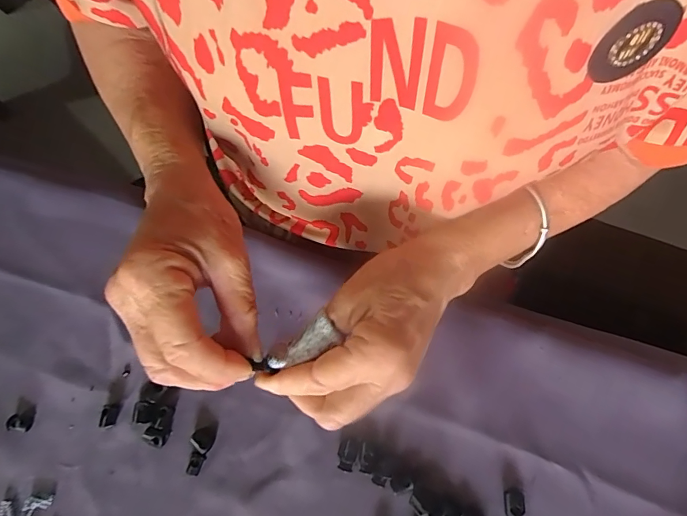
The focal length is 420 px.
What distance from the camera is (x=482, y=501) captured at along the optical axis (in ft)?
0.893

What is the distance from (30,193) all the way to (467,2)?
0.360 meters

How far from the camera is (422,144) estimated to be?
0.712 ft

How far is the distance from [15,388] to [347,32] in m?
0.324

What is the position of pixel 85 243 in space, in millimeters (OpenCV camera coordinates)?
(-203, -12, 338)

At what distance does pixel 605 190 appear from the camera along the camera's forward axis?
0.262 meters

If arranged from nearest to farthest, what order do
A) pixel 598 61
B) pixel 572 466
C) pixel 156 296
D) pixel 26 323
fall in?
pixel 598 61 < pixel 156 296 < pixel 572 466 < pixel 26 323

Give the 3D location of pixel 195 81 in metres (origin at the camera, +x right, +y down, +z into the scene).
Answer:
(-0.076, -0.091, 0.219)

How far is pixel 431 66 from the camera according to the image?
0.183 meters

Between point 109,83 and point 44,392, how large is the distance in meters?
0.218

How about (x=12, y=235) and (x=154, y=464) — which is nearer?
(x=154, y=464)

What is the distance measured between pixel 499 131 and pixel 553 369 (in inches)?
7.34

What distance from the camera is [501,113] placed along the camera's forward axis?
0.620 feet

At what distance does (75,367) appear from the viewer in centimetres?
30.7

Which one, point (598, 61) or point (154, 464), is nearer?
point (598, 61)

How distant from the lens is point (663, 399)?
0.933ft

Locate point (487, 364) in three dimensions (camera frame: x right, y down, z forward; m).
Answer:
(0.104, 0.077, 0.299)

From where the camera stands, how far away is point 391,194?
0.265 metres

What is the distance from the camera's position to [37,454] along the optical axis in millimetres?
289

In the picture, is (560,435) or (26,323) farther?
(26,323)

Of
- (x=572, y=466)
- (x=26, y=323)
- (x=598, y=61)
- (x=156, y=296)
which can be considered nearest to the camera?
(x=598, y=61)

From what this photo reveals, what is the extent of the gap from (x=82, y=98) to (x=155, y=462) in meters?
1.043

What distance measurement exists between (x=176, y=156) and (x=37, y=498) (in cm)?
24.1
